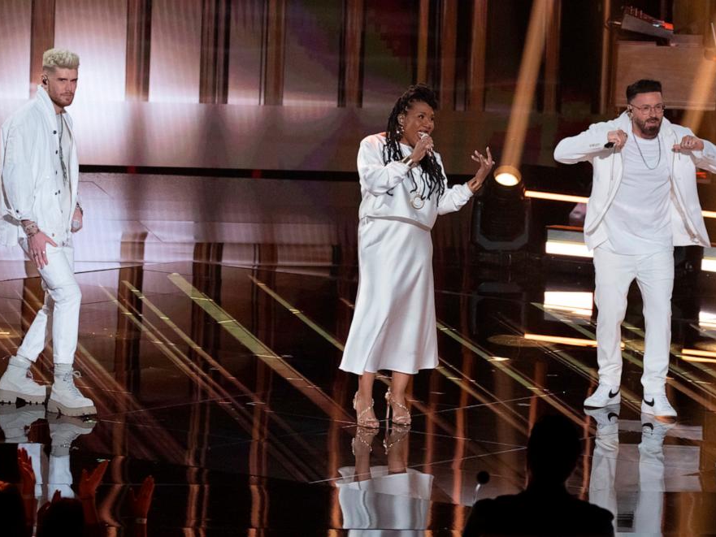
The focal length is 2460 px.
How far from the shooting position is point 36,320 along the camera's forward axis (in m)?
12.4

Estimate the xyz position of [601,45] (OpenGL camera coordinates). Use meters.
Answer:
(3.98, 3.65, -40.30)

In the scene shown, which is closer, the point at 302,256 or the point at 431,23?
the point at 302,256

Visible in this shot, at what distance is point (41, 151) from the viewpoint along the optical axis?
11.7 m

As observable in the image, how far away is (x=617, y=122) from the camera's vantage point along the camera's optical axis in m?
12.9

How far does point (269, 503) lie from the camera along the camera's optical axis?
29.6 feet

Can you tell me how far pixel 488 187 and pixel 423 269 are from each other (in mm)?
11396

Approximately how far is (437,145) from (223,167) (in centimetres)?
353

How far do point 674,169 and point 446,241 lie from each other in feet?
43.5

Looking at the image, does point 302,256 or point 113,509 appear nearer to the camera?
point 113,509

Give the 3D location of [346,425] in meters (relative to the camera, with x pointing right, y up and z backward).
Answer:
(-0.06, -0.76, -11.97)

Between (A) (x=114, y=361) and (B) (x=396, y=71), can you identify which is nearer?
(A) (x=114, y=361)

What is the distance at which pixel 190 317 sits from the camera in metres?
16.6

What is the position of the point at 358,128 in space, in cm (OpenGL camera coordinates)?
(1, 229, -4028)

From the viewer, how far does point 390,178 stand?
37.7ft

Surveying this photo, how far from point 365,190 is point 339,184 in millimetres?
26278

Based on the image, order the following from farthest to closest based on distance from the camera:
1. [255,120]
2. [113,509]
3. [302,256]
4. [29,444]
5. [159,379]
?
[255,120] > [302,256] > [159,379] > [29,444] > [113,509]

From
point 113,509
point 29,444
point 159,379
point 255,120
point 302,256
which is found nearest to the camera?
point 113,509

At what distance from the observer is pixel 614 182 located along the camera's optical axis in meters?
12.8

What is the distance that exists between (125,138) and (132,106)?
53 cm

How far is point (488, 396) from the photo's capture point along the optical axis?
43.4ft

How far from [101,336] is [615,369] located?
3.67 meters

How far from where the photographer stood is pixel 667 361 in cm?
1281
